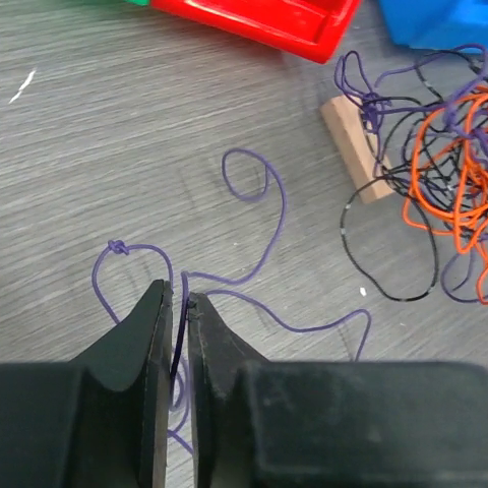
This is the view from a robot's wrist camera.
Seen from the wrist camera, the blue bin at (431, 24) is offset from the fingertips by 7 inches right.
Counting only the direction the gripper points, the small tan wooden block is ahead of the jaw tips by 7 inches.
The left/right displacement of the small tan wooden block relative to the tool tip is 4 inches right.
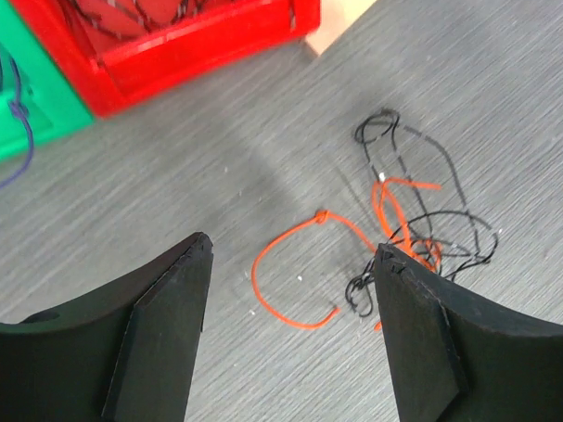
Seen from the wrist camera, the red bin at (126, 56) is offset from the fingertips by 3 inches left.
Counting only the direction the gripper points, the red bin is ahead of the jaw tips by 3 inches.
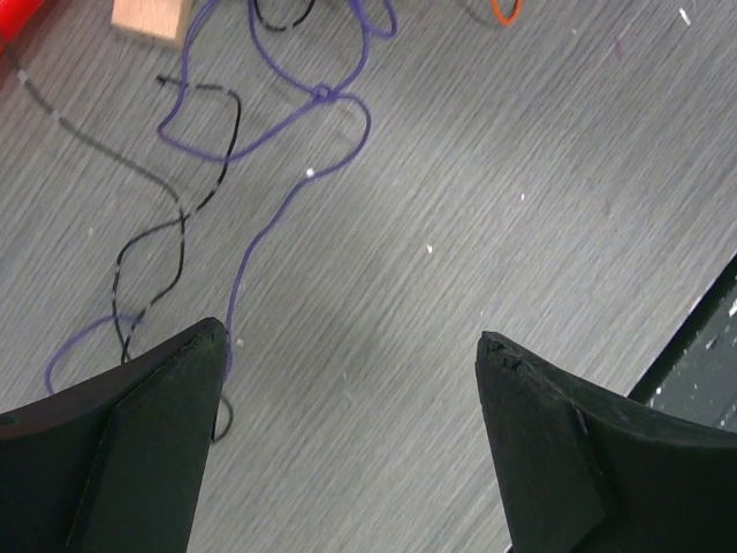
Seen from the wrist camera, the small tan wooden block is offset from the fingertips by 3 inches left.
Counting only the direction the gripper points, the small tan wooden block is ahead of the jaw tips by 4 inches.
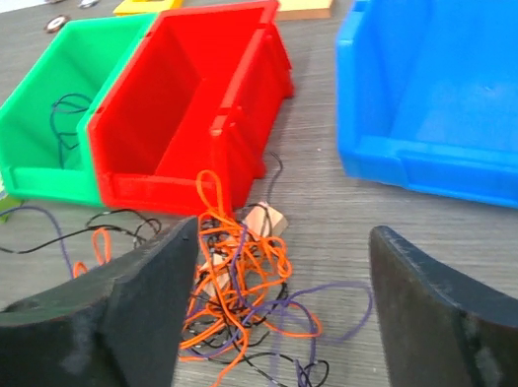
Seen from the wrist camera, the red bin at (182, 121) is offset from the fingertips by 4 inches left.
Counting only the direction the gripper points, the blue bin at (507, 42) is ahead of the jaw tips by 9 inches.
